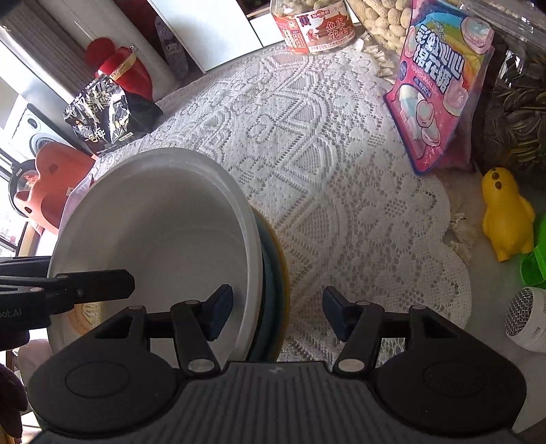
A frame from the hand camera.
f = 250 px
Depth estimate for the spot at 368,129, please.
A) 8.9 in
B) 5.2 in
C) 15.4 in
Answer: A) 8.9 in
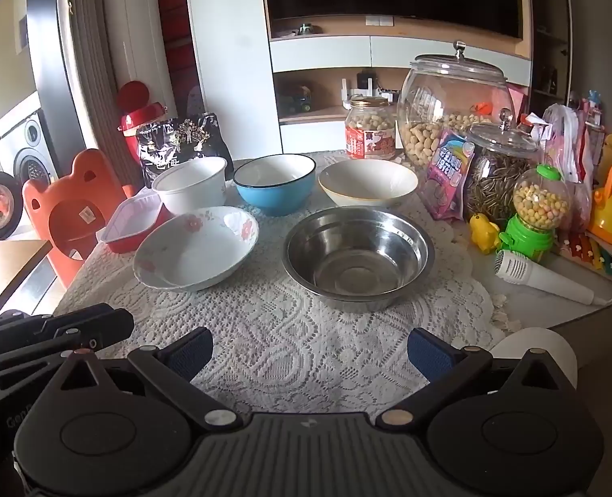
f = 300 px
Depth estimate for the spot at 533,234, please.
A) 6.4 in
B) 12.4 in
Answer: B) 12.4 in
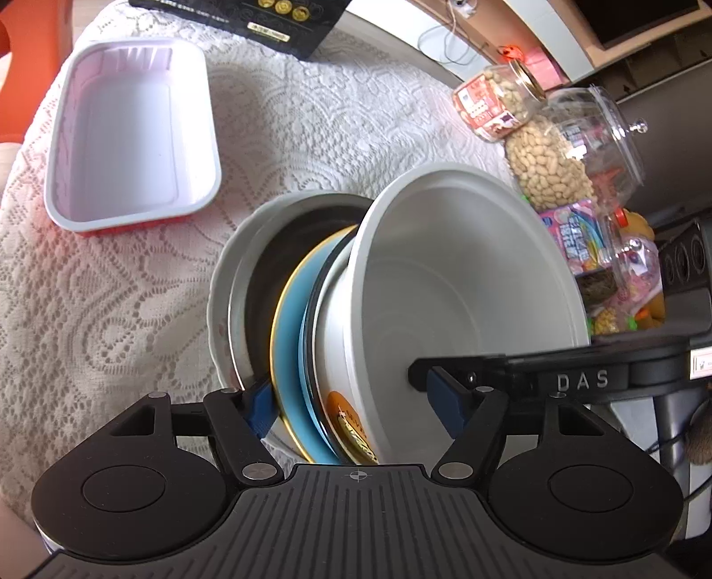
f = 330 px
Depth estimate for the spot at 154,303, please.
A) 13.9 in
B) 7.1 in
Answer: B) 7.1 in
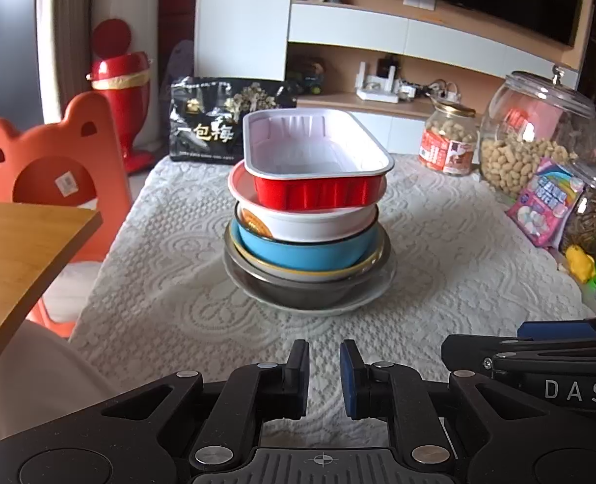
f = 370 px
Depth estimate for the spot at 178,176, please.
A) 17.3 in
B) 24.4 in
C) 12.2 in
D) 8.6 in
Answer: B) 24.4 in
